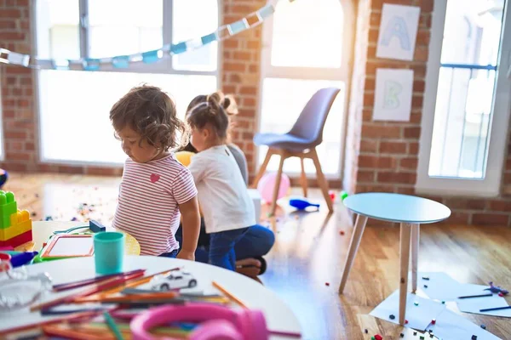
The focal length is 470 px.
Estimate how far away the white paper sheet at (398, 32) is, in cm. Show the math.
Edges: (401, 5), (394, 59)
Actual span across the line of sight ≈ 33.5 cm
Span in pixels = √((401 − 394)² + (59 − 5)²) = 54 px
Distance from the camera = focal length × actual span / span in pixels = 470 × 33.5 / 54 = 291.6 cm
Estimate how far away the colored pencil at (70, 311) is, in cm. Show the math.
Edges: (40, 312), (103, 310)
Actual span across the line of sight ≈ 9.7 cm
Span in pixels = √((103 − 40)² + (312 − 310)²) = 63 px
Distance from the camera = focal length × actual span / span in pixels = 470 × 9.7 / 63 = 72.4 cm
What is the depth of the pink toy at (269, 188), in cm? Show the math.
Edges: (257, 187), (289, 187)
Actual span across the line of sight ≈ 23.5 cm
Span in pixels = 289 − 257 = 32 px
Distance from the camera = focal length × actual span / span in pixels = 470 × 23.5 / 32 = 345.2 cm
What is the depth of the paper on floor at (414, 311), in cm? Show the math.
Edges: (369, 314), (445, 307)
Actual span across the line of sight ≈ 30.7 cm
Span in pixels = √((445 − 369)² + (314 − 307)²) = 76 px
Distance from the camera = focal length × actual span / span in pixels = 470 × 30.7 / 76 = 189.9 cm
